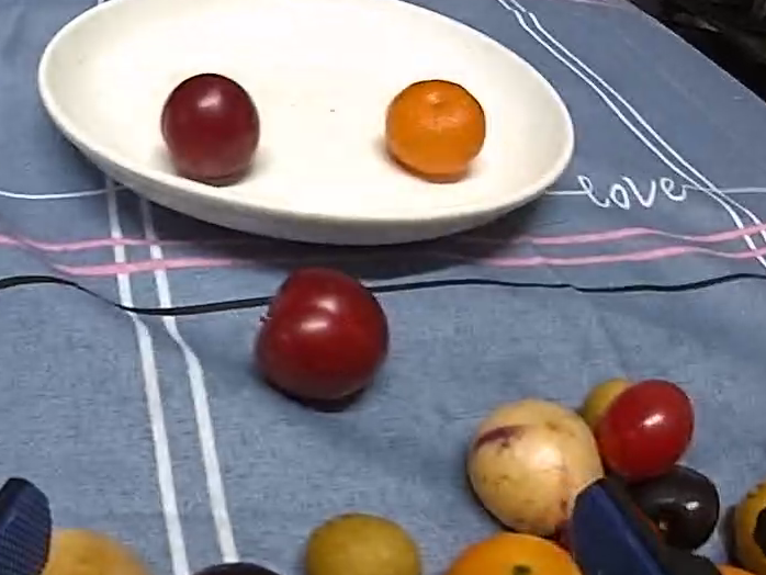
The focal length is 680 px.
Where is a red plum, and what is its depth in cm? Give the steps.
Position in the image: (207, 126)
Opposite edges: (160, 130), (259, 130)
Size in the image = 259 − 160 = 99 px
Real size ≈ 3.8 cm
Depth = focal length × real size ÷ size in the image = 680 × 3.8 ÷ 99 = 26.1 cm
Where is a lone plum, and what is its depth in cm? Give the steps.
Position in the image: (323, 336)
Opposite edges: (292, 398), (355, 279)
Size in the image = √((355 − 292)² + (398 − 279)²) = 135 px
Real size ≈ 3.9 cm
Depth = focal length × real size ÷ size in the image = 680 × 3.9 ÷ 135 = 19.6 cm
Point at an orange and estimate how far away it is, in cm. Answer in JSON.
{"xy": [437, 131], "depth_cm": 27.6}
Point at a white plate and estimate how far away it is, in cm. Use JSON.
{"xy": [311, 17], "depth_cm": 38.8}
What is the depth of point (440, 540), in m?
0.174
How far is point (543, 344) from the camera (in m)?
0.232
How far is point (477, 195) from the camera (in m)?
0.285
